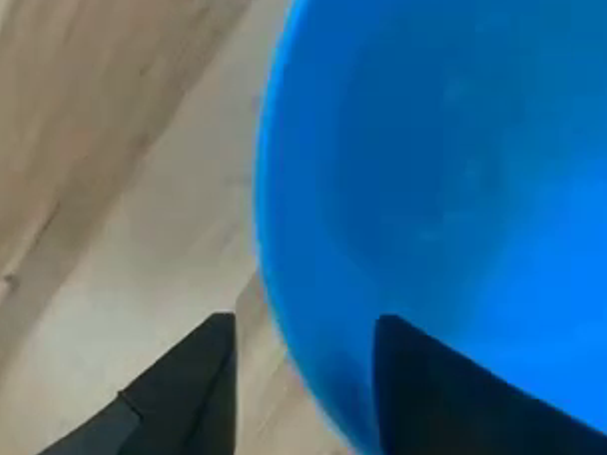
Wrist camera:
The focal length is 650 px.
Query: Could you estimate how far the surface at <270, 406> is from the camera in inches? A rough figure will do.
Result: 6 inches
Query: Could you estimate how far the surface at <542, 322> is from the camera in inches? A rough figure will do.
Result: 5 inches
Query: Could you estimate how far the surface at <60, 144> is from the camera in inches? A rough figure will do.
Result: 5 inches
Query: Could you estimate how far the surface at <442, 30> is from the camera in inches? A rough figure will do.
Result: 5 inches
